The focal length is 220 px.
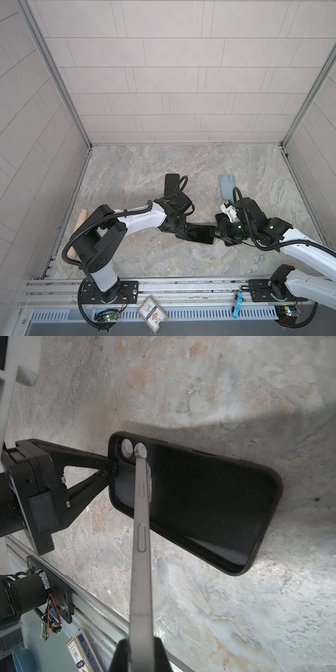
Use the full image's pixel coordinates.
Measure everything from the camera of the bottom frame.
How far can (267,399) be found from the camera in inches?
5.78

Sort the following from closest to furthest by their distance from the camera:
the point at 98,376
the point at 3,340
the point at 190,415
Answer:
1. the point at 3,340
2. the point at 190,415
3. the point at 98,376

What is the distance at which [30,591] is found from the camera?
374 mm

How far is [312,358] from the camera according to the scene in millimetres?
133

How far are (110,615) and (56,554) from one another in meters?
0.166

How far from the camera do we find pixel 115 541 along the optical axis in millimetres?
261

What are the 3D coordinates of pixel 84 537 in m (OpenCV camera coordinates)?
(-0.122, 0.046, 0.306)

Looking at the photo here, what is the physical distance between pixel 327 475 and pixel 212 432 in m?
0.072

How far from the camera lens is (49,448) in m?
0.165

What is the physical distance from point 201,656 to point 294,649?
84 millimetres

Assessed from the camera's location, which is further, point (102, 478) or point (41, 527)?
point (102, 478)

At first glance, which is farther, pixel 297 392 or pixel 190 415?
pixel 190 415

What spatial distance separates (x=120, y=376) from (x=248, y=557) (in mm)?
187

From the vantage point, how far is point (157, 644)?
0.272ft

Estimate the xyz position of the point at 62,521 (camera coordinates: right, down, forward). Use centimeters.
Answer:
(-8.3, 1.3, 16.2)

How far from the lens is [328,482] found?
0.441ft

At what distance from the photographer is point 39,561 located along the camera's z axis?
0.444 metres
